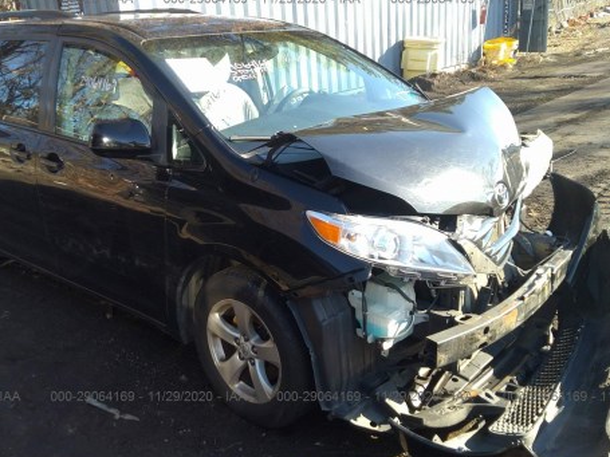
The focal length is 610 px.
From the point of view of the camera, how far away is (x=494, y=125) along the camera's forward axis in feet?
10.6

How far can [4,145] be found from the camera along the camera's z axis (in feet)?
13.2

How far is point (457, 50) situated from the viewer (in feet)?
50.8

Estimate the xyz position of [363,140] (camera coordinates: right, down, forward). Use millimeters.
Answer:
(263, -398, 2765)

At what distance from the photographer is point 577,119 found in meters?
9.46

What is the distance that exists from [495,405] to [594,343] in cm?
80

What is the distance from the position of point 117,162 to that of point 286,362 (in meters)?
1.49

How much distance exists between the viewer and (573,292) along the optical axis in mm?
3439

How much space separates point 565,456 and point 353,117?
193cm

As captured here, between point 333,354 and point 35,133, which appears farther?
point 35,133

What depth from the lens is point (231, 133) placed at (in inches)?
122

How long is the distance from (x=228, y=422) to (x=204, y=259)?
86 cm

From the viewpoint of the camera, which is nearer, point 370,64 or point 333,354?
point 333,354

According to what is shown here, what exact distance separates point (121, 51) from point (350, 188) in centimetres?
160

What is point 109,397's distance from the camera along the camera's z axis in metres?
3.35

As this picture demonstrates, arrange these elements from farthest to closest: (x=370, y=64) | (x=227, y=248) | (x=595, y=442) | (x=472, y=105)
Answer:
1. (x=370, y=64)
2. (x=472, y=105)
3. (x=227, y=248)
4. (x=595, y=442)

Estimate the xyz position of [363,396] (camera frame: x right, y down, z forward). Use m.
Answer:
(0.25, 0.71, 2.60)

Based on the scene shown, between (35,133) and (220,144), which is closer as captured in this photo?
(220,144)

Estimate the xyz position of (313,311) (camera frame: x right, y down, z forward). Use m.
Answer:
(0.03, 0.36, 2.61)

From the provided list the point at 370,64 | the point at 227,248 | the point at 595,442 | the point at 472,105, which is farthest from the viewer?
the point at 370,64

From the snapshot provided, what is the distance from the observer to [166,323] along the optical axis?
3363 millimetres

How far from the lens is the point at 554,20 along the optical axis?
2387 centimetres

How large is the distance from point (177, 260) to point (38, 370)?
4.18 ft
